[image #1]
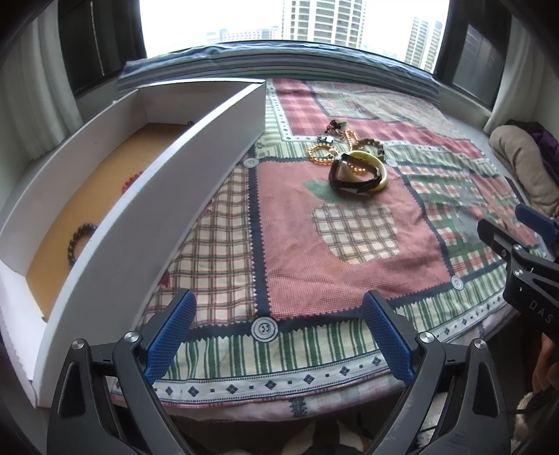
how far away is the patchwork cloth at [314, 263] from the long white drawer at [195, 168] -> 16 cm.
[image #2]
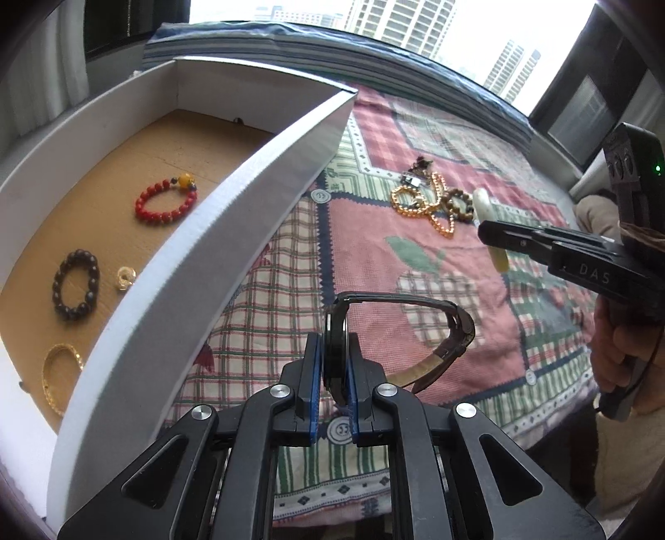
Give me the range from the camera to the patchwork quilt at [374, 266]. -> 25 cm.
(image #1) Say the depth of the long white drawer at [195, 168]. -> 21 cm.
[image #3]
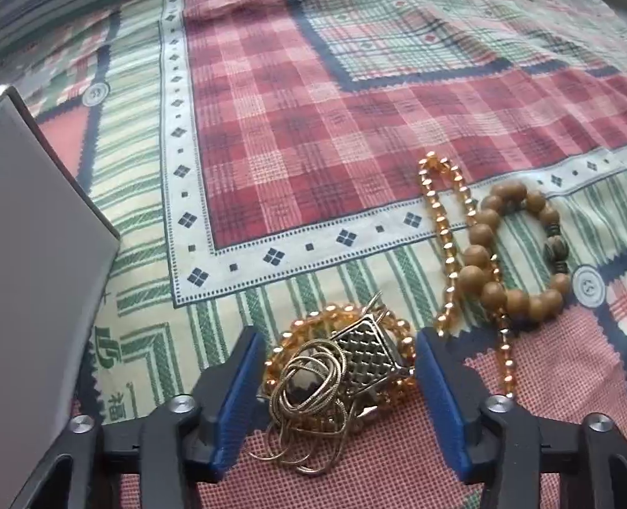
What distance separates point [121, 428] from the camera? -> 7 cm.
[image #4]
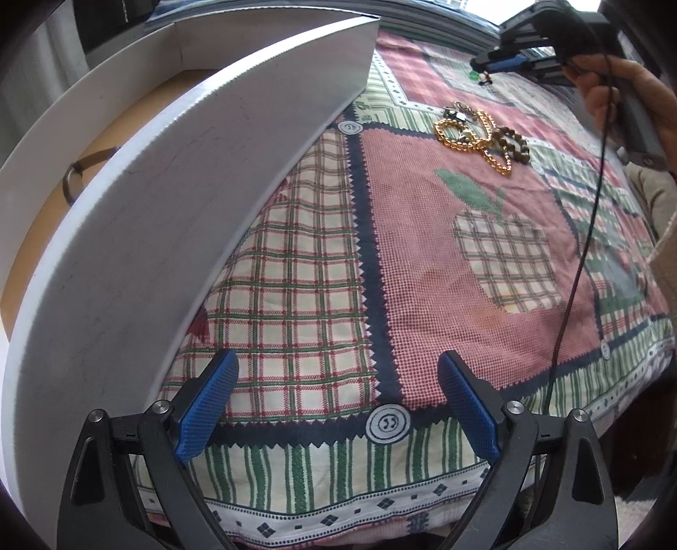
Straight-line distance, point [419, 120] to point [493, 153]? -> 9 cm.
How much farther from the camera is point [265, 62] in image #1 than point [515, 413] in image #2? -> 32 cm.
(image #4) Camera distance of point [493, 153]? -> 23 cm.
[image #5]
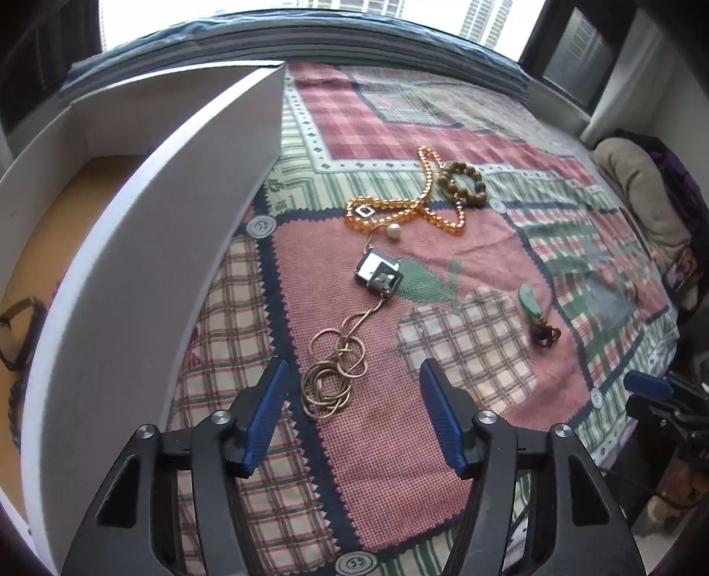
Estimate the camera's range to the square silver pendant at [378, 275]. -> 19 cm.
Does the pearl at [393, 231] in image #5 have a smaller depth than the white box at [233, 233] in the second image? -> No.
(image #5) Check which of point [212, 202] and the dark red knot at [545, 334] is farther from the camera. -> The dark red knot at [545, 334].
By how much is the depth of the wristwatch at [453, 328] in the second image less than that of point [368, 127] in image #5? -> 17 cm.
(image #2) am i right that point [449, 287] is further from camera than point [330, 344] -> Yes.
